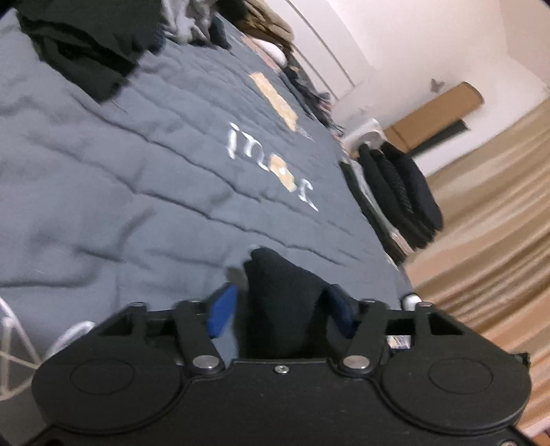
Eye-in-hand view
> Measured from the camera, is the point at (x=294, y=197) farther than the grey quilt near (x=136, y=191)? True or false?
True
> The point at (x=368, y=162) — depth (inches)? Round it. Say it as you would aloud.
Thirty-one inches
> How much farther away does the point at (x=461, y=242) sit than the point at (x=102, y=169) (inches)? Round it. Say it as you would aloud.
Forty-five inches
